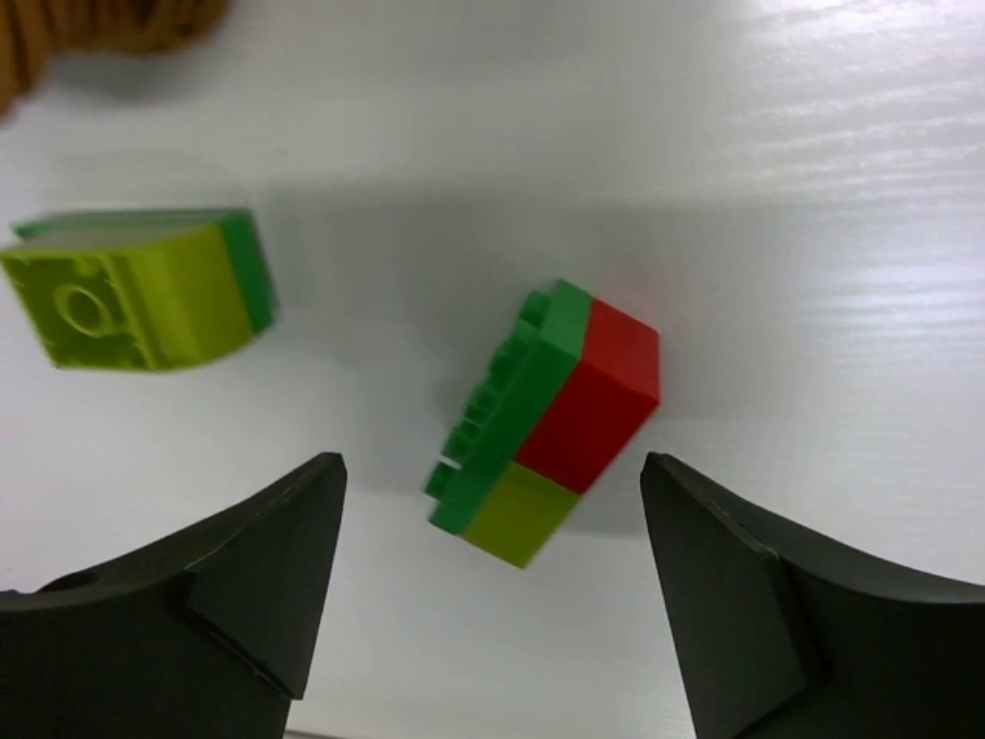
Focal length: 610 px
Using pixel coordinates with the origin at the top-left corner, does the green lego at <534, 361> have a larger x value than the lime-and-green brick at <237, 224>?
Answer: yes
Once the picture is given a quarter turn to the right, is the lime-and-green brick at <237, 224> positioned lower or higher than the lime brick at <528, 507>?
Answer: higher
